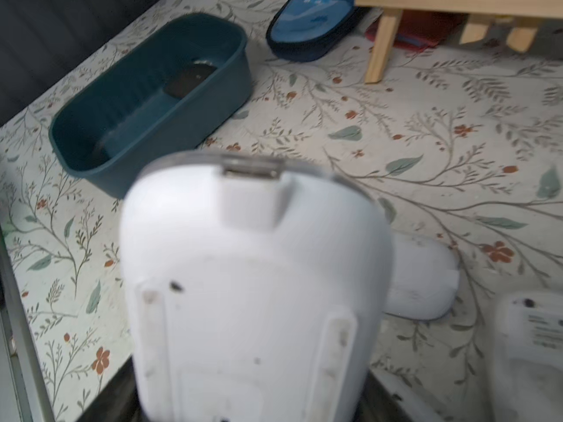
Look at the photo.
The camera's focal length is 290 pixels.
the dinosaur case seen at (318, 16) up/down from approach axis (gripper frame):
up 11.4cm
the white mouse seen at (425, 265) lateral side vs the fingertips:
right
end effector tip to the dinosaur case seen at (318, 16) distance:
36.6cm
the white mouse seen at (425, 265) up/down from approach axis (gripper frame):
down 3.0cm
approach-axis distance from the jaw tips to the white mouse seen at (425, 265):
8.6cm
